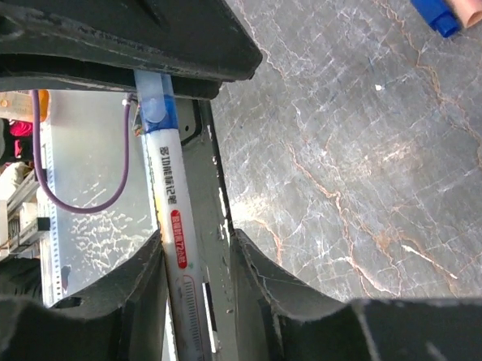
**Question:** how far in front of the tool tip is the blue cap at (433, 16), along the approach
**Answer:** 5.2 inches.

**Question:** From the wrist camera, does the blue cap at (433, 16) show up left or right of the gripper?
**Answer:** Right.

